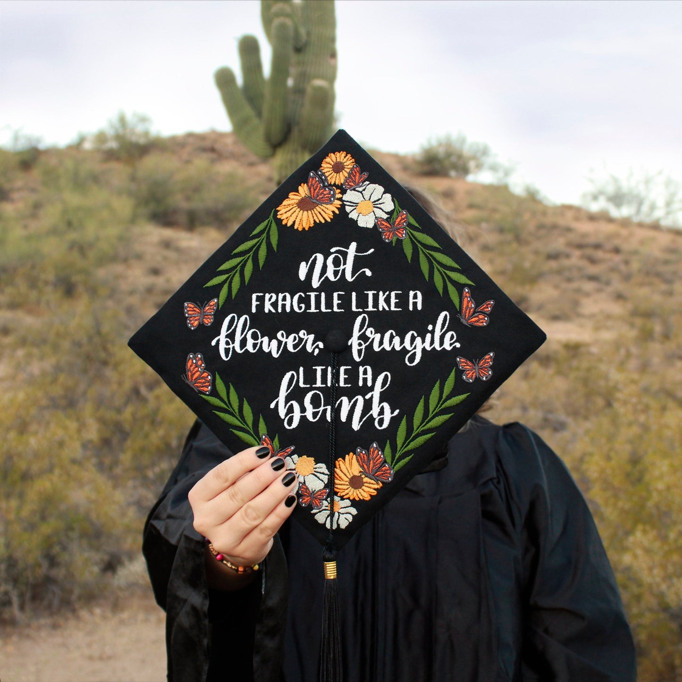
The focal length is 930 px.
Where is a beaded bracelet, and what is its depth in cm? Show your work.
Pixel: (229, 562)
Opposite edges: (205, 539), (252, 572)
Size in the image = √((252 − 205)² + (572 − 539)²) = 57 px
True size ≈ 4.7 cm
Depth = focal length × true size / size in the image = 930 × 4.7 / 57 = 76.7 cm
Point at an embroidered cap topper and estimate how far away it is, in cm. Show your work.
Pixel: (337, 335)
Opposite edges: (130, 342), (542, 332)
Size in the image = √((542 − 130)² + (342 − 332)²) = 412 px
True size ≈ 34.3 cm
Depth = focal length × true size / size in the image = 930 × 34.3 / 412 = 77.4 cm
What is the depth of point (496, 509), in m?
0.87
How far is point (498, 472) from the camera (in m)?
0.90
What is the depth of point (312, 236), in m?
0.78
